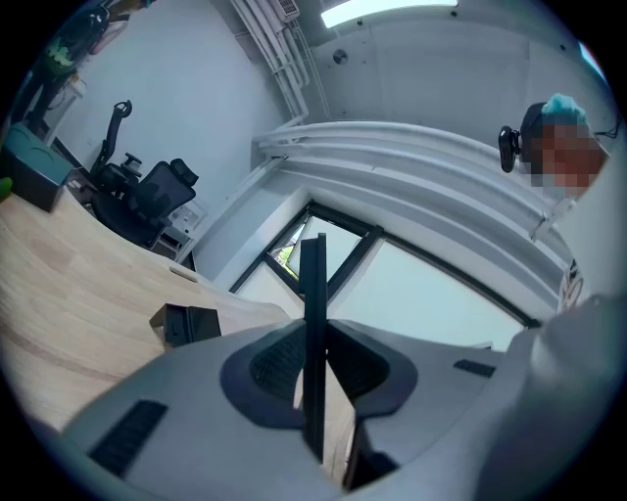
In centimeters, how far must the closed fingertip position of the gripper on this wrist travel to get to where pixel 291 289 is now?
125.7

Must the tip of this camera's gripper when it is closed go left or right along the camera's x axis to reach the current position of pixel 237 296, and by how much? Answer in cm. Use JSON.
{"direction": "left", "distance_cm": 36.7}

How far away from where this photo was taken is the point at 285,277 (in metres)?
1.38

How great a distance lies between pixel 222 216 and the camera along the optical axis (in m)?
1.80

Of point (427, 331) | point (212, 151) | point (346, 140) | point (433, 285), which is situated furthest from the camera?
point (212, 151)

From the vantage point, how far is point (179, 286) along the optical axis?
354mm

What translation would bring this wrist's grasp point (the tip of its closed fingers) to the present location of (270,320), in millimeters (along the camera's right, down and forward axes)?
(-221, 299, 561)

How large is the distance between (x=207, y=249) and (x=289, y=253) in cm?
108.4

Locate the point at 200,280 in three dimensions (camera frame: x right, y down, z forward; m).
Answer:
(-0.437, 0.120, 0.480)

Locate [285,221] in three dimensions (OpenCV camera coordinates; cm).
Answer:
(-32.3, -31.1, 163.4)

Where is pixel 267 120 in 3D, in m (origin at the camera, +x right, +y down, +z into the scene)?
(-0.695, -1.933, 1.755)

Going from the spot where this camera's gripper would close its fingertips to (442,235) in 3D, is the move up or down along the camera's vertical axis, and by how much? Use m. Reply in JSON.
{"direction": "up", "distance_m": 0.143}

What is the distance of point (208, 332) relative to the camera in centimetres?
22.5

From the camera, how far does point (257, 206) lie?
5.513 feet

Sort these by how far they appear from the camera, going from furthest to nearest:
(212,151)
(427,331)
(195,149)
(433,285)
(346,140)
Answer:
(212,151)
(195,149)
(346,140)
(433,285)
(427,331)

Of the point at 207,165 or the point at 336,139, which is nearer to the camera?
the point at 336,139

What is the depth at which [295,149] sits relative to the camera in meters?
1.43

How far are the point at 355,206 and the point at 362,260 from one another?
48.8cm

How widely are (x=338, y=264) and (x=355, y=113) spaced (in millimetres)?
2204

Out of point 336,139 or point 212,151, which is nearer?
point 336,139

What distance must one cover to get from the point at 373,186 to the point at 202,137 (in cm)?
209.6

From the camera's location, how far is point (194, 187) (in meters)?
1.55

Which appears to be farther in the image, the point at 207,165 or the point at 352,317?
the point at 207,165

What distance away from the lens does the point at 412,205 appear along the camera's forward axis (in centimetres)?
97.3

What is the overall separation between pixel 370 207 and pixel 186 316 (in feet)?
4.06

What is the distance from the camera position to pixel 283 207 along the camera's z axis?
152.8 centimetres

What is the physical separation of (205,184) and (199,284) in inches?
73.66
